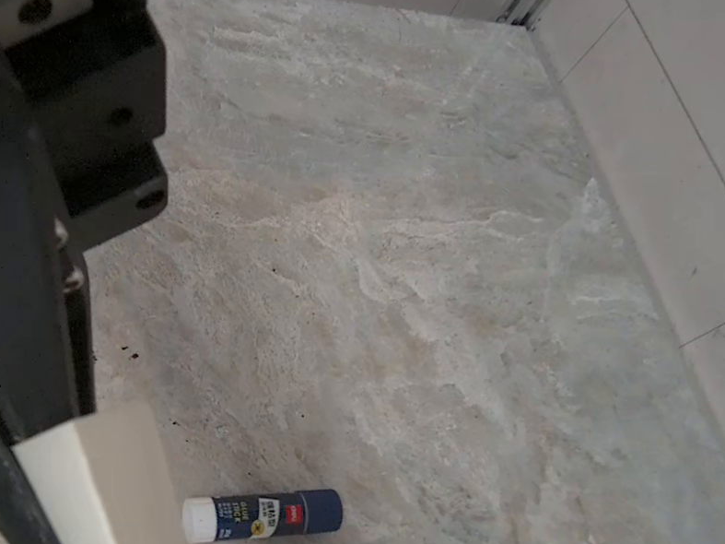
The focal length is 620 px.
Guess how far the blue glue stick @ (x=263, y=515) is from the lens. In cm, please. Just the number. 34.5
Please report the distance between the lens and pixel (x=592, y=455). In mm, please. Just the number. 531
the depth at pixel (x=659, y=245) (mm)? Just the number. 710
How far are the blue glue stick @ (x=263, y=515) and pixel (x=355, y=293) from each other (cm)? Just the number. 20.0
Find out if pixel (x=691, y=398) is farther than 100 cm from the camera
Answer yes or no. no
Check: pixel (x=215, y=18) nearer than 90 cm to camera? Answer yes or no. yes
